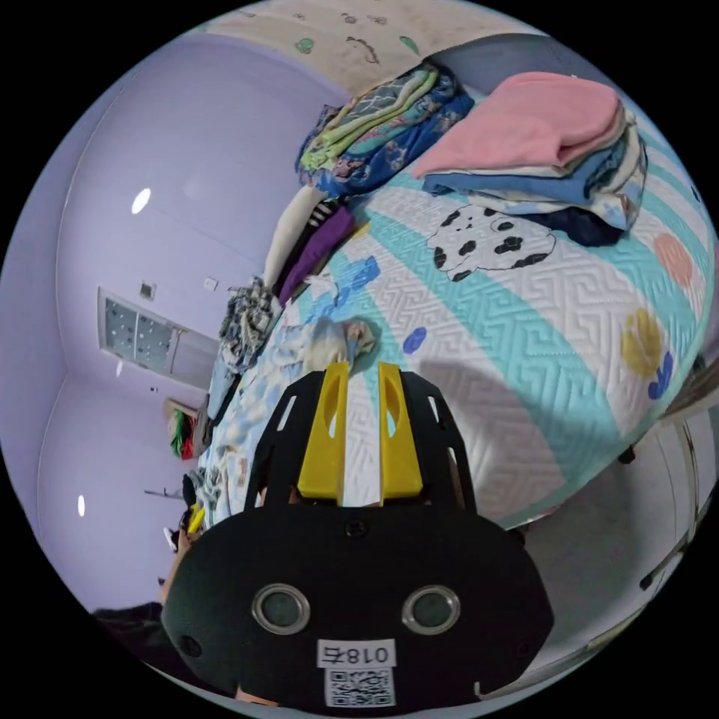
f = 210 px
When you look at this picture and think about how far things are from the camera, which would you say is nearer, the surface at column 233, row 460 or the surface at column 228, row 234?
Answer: The surface at column 233, row 460 is closest.
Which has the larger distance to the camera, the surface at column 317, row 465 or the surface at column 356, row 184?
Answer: I think the surface at column 356, row 184.
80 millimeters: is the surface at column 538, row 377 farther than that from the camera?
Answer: yep
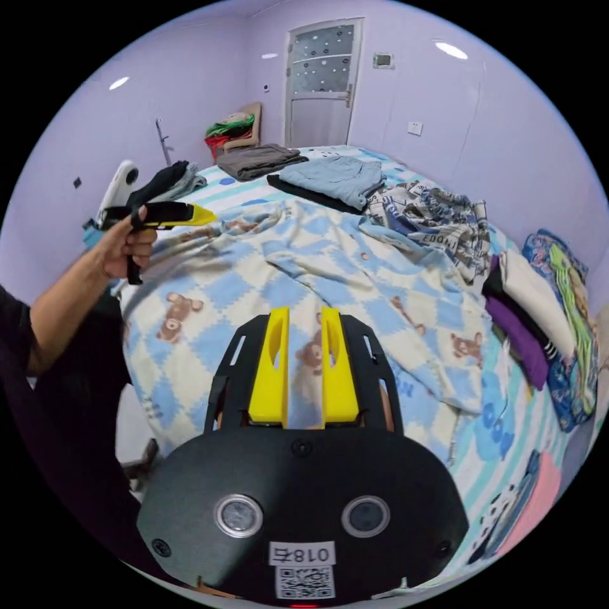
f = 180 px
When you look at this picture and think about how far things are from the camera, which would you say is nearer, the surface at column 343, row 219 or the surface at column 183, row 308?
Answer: The surface at column 183, row 308 is closest.
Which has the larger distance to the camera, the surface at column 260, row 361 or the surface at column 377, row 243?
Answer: I think the surface at column 377, row 243.
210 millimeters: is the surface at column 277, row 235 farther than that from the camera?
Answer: yep
